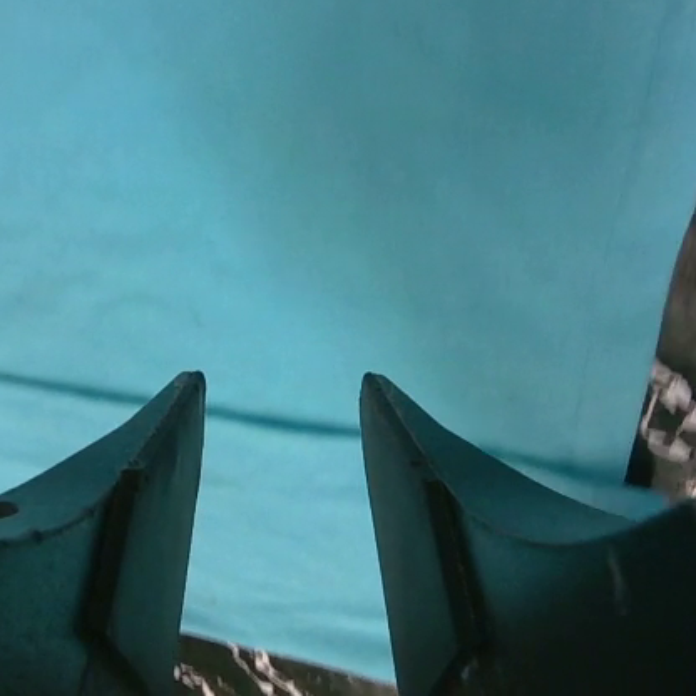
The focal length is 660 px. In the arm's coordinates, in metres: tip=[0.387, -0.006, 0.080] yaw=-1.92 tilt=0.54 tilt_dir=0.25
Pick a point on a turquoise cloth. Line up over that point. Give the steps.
Turquoise cloth: pixel (278, 144)
Spot straight below the gripper: (350, 278)
Offset right in the picture ≈ -0.023 m
Offset up in the picture ≈ 0.040 m
Picture right, in the arm's axes = (cos(yaw), sin(yaw)) = (cos(-1.92), sin(-1.92)) = (-0.342, -0.940)
Picture up, in the arm's axes = (-sin(yaw), cos(yaw)) = (0.940, -0.342)
Move = offset right · picture right + offset up · picture up = -0.023 · (-0.342, -0.940) + 0.040 · (0.940, -0.342) = (0.045, 0.008) m
Target = tip + move = (0.387, -0.006) + (0.045, 0.008) = (0.432, 0.002) m
Length of the move = √(0.045² + 0.008²) = 0.046 m
Lined up before moving (within 0.02 m)? 0.046 ≥ 0.02, so no
